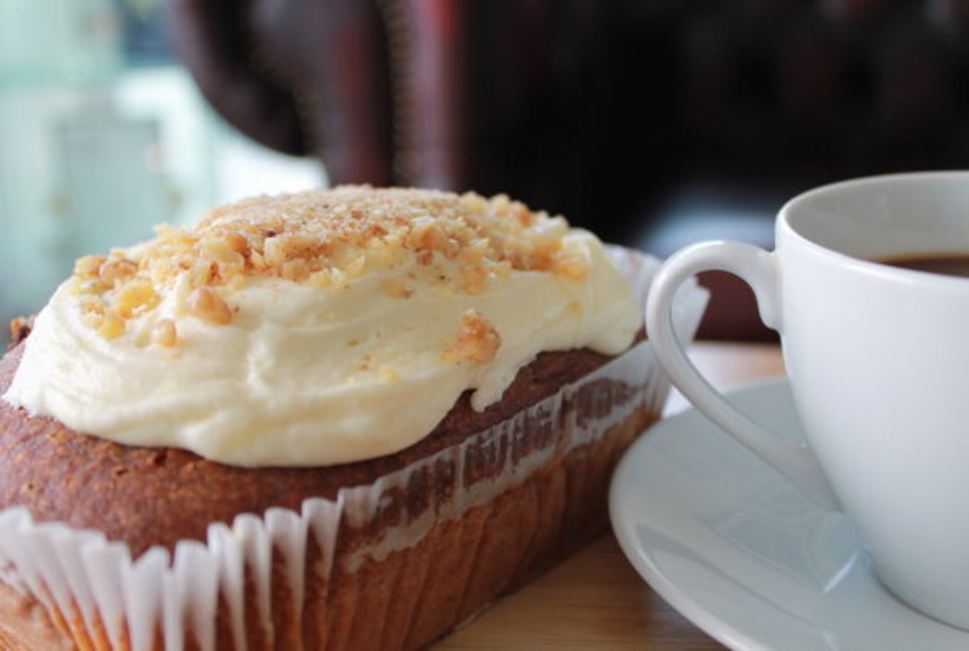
Check the length of the cup handle located at (701, 388). Use mm.
51
what depth is the cup handle located at (701, 388) at
Use mm.
311
